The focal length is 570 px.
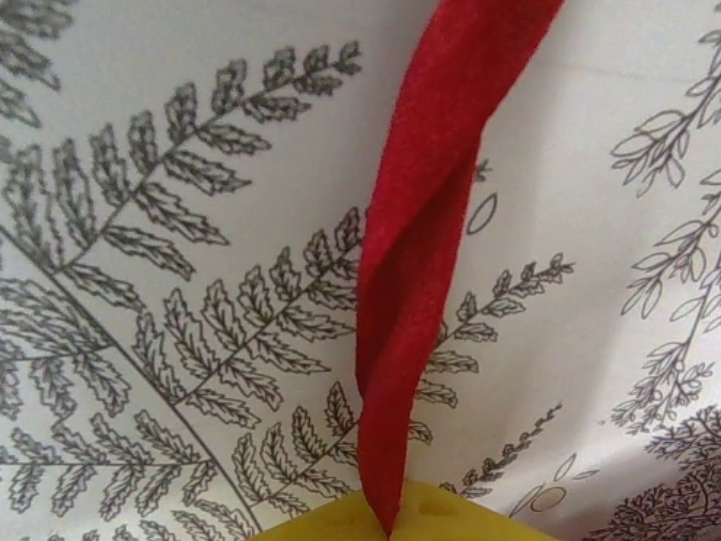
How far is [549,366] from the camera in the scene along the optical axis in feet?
0.27

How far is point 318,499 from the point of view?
0.281 ft

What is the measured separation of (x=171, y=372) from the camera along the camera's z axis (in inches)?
2.55

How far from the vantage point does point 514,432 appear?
0.290 feet

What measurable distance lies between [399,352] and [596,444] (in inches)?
2.13

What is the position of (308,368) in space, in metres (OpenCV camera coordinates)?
(-0.006, 0.012, 0.070)

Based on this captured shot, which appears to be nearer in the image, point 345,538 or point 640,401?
point 345,538

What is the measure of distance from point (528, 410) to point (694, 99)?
0.159ft

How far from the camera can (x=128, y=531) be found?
7.9cm

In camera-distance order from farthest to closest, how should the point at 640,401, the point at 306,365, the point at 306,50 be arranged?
the point at 640,401
the point at 306,365
the point at 306,50

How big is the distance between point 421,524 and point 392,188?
0.149ft

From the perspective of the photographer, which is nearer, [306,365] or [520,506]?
[306,365]

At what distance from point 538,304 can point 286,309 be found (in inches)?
1.29

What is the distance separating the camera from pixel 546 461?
0.314 feet

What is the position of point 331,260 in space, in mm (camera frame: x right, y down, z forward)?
(-3, -1, 61)

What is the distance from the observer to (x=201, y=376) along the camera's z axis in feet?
0.22

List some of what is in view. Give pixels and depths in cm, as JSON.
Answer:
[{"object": "ribbon", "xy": [417, 244], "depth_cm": 5.9}]

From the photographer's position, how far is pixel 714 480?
11.8cm
